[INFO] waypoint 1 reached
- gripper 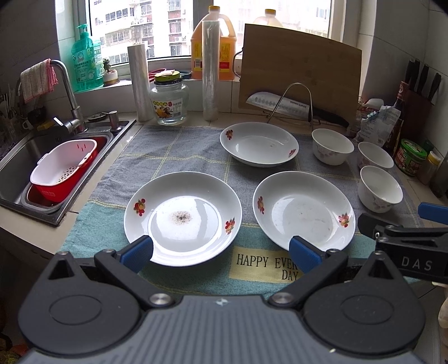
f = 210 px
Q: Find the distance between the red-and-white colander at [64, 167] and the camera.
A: 20.5 inches
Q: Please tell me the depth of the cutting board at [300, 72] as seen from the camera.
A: 18.6 inches
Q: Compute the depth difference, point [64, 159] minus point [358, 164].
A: 3.1 inches
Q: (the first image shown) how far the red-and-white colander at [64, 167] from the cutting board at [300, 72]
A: 29.7 inches
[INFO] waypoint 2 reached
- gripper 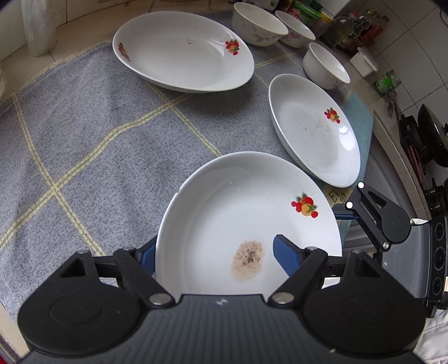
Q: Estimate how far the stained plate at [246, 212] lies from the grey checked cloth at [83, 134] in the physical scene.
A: 6.5 inches
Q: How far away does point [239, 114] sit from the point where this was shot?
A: 9.4 inches
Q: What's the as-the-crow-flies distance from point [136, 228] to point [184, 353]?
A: 5.2 inches
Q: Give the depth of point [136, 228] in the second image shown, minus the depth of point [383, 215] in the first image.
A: -7.1 inches
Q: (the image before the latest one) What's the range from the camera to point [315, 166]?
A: 17.5 inches
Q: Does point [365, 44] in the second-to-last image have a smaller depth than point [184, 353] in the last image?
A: No
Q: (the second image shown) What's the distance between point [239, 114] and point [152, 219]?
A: 6.2 inches
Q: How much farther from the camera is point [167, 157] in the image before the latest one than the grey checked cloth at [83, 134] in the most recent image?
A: 11.8 inches
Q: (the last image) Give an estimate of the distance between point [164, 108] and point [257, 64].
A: 7.3 inches
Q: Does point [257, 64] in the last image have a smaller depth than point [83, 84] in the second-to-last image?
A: Yes
